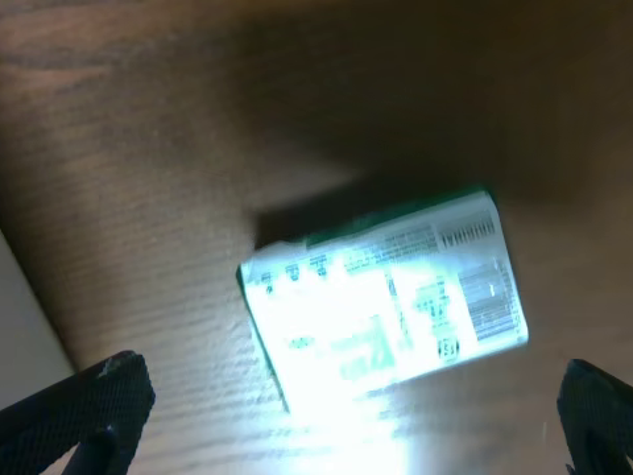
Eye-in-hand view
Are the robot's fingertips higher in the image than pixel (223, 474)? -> Yes.
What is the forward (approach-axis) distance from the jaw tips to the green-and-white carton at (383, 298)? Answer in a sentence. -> The forward offset of the green-and-white carton from the gripper's fingertips along the approach axis is 1.8 in.
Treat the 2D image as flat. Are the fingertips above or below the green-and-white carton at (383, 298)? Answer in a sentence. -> In the 2D image, the fingertips are below the green-and-white carton at (383, 298).
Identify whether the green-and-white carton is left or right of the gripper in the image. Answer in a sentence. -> The lateral correction needed for the green-and-white carton is to the right.
